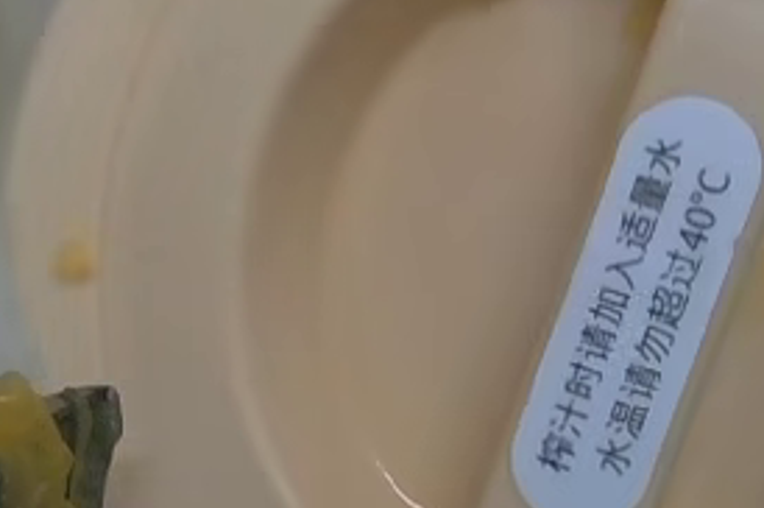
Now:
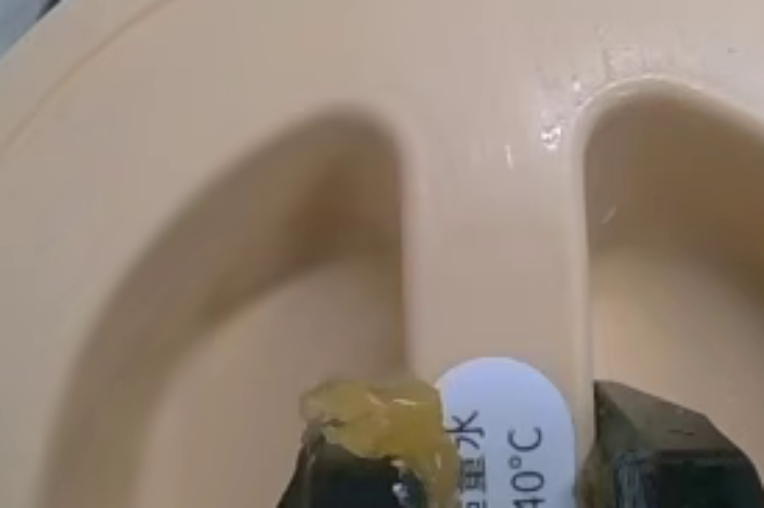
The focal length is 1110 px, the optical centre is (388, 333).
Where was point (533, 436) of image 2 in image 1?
moved
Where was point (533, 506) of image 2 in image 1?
moved
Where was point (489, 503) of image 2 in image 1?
moved
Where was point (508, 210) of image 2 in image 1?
moved
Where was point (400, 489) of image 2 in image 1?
moved
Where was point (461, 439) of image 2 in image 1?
moved
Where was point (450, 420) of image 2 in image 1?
moved
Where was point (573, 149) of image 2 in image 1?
moved
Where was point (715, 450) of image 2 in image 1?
on the gripper
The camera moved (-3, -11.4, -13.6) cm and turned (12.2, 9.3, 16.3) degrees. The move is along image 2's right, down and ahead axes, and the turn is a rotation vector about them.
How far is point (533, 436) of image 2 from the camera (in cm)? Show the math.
Match in image 1: it moved, so can't triangulate
Estimated depth ≈ 9.5 cm
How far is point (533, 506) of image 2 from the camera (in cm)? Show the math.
Match in image 1: it moved, so can't triangulate
Estimated depth ≈ 9.3 cm
